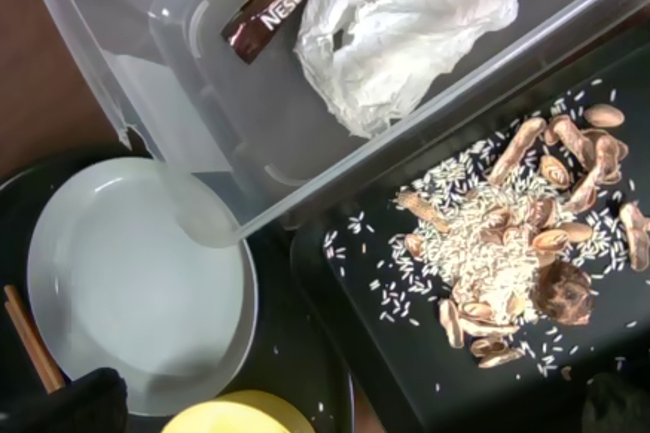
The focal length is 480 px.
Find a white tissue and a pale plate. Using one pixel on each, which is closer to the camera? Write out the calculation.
White tissue: at (411, 12), depth ≈ 26.7 cm
Pale plate: at (143, 296), depth ≈ 36.1 cm
Comparison: 26.7 < 36.1
Closer to the camera: white tissue
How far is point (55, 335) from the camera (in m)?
0.363
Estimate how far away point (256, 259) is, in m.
0.339
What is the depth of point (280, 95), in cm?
32.7
